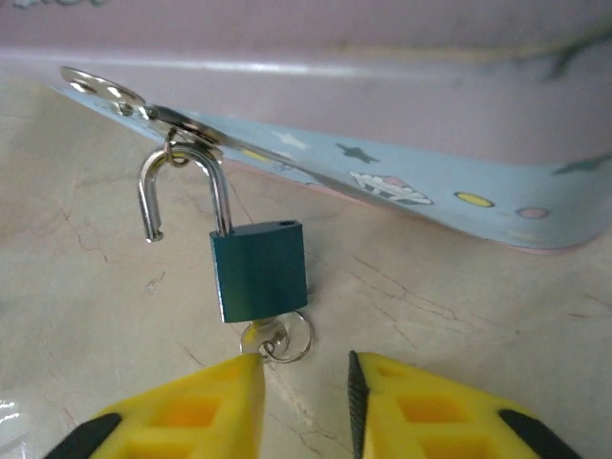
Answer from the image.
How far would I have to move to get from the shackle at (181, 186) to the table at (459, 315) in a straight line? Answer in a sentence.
It comes to 116 millimetres.
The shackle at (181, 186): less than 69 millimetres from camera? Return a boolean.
False
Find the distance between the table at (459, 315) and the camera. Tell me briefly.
Depth: 89 millimetres.
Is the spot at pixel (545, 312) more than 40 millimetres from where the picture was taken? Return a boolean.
True
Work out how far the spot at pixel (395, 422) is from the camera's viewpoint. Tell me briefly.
Roughly 61 millimetres.
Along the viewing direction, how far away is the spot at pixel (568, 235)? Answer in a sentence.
Its depth is about 71 millimetres.
